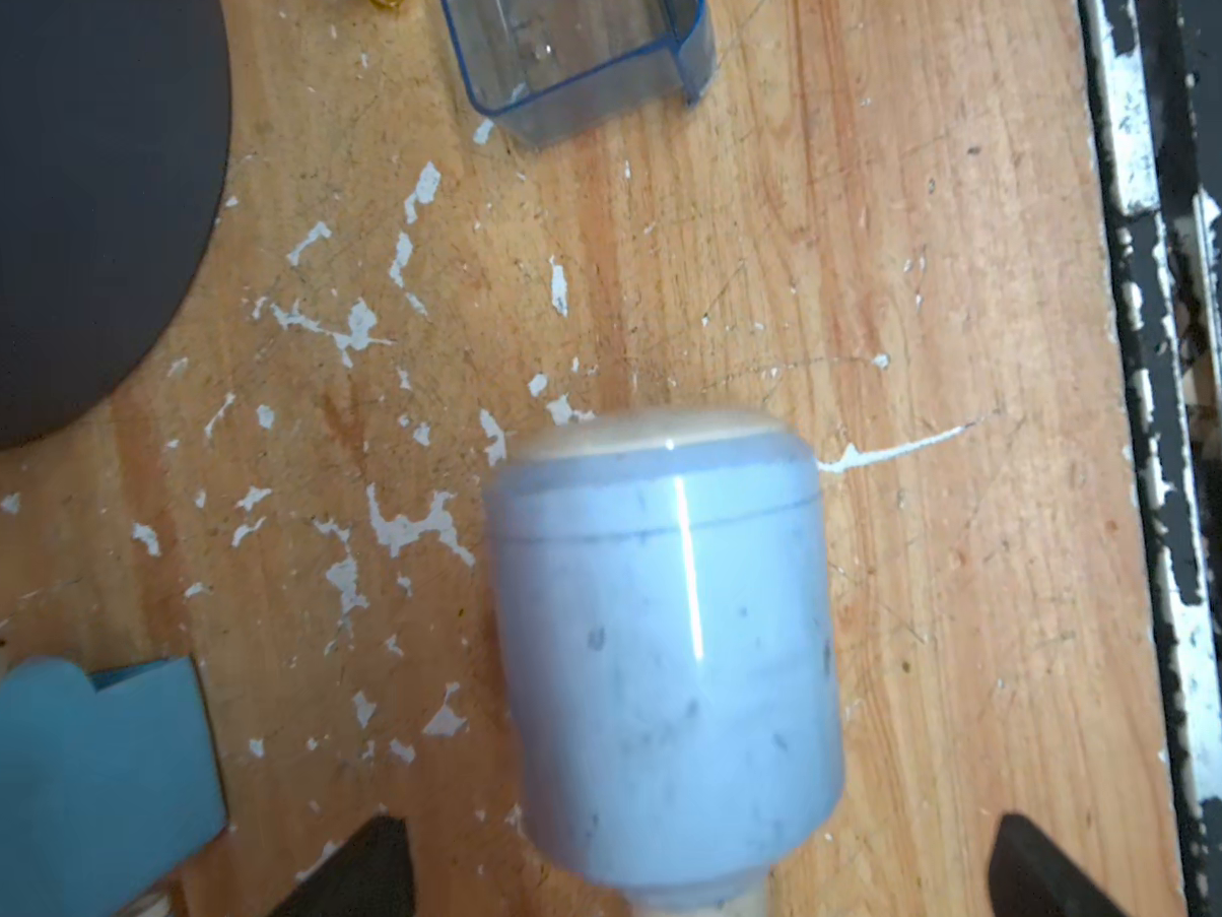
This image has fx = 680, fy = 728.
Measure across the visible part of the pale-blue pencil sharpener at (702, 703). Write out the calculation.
Real span ≈ 4.9 cm
Edges: (513, 719), (837, 693)
Span in the image = √((837 - 513)² + (719 - 693)²) = 325 px
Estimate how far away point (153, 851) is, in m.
0.171
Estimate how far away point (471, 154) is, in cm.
18.2
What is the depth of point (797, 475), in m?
0.101
